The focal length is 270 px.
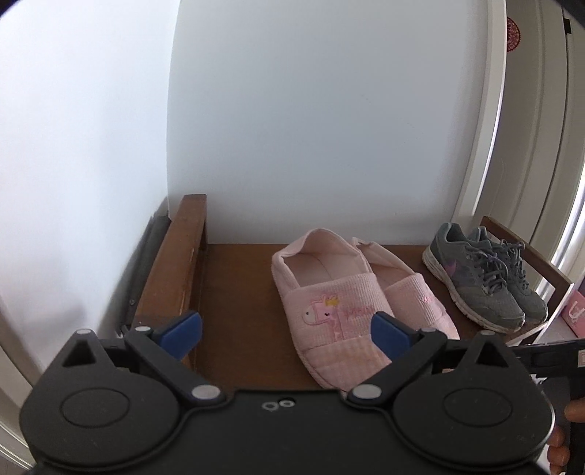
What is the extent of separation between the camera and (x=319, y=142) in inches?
17.42

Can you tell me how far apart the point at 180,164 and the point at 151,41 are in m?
0.22

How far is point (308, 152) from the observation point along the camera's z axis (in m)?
0.45

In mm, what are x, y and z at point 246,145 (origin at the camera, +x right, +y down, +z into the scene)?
(-70, -174, 423)

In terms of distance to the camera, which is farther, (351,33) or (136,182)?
(351,33)

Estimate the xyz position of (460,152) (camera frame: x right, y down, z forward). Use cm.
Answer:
(37.7, -21.9, 48.9)

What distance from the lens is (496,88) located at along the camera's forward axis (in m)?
0.39

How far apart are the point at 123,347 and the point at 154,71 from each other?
1.109 feet

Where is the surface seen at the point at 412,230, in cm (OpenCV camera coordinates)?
(27.6, -4.8, 57.5)

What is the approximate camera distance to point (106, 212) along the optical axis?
0.20 meters

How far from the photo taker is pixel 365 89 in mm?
401

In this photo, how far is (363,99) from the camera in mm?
411

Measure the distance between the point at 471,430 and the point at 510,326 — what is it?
1.315 feet

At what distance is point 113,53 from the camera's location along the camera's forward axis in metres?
0.14

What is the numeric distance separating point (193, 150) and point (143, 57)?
202 millimetres

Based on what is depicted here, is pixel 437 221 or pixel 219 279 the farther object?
pixel 437 221

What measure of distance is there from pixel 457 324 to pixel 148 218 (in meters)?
0.48

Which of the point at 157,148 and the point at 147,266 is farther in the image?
the point at 157,148

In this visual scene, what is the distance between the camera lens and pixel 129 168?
0.24 metres

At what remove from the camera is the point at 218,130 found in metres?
0.40

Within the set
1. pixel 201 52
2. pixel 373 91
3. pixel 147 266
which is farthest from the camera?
pixel 373 91

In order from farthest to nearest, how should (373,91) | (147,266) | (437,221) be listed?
1. (437,221)
2. (373,91)
3. (147,266)

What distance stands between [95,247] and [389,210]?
0.52m
